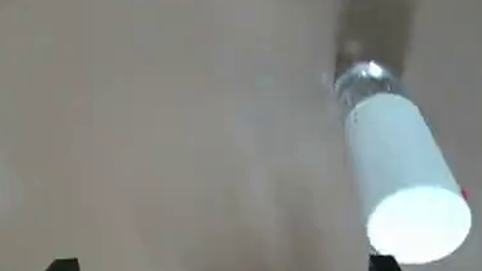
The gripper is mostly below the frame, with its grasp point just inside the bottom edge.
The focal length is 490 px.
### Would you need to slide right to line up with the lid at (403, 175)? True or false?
True.

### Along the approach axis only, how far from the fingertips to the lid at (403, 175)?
4.5 inches.

